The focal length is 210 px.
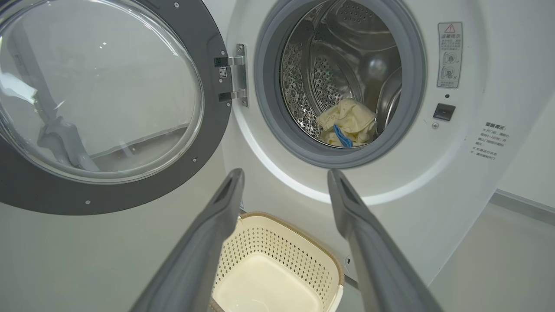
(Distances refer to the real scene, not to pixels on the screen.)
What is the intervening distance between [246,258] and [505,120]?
57.5 centimetres

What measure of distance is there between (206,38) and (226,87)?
0.096 meters

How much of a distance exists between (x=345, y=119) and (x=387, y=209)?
257mm

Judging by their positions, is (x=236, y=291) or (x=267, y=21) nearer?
(x=267, y=21)

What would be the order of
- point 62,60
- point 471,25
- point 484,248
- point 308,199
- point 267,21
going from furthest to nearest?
point 484,248
point 308,199
point 267,21
point 62,60
point 471,25

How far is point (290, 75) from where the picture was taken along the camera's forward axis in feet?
2.211

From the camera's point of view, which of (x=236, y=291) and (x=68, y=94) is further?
(x=236, y=291)

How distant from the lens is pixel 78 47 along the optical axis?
0.281 m

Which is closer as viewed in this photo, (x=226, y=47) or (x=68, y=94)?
(x=68, y=94)

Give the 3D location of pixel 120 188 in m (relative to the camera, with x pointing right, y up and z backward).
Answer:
(-0.285, -0.025, -0.375)

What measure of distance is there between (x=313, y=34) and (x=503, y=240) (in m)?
0.916

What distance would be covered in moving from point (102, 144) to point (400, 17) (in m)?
0.484

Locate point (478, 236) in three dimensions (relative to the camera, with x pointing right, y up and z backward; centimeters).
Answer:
(65.4, -20.0, -65.3)

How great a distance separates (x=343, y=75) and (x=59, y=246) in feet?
3.390

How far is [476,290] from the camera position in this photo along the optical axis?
51.0 centimetres

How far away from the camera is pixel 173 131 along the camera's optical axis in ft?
1.331

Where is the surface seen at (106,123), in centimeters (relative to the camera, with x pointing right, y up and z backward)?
(-28.0, 8.4, -33.5)

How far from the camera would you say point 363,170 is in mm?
394

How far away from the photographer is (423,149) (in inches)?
12.44

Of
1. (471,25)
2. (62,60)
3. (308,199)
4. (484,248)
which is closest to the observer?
(471,25)

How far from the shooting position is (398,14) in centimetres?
26.5

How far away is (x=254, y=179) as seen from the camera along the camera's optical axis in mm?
577

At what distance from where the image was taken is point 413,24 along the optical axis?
26.3 cm
